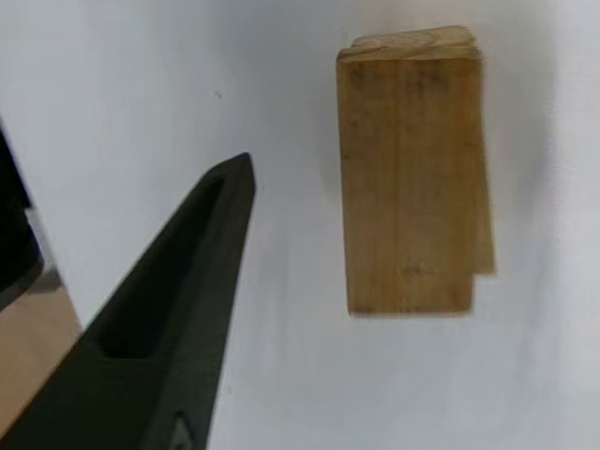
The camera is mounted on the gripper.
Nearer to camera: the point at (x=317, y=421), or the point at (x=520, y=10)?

the point at (x=520, y=10)

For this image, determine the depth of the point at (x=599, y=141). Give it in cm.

17.5 cm

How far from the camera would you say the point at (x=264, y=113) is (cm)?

18.5 cm

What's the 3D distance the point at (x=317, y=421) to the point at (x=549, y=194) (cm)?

12.5 cm

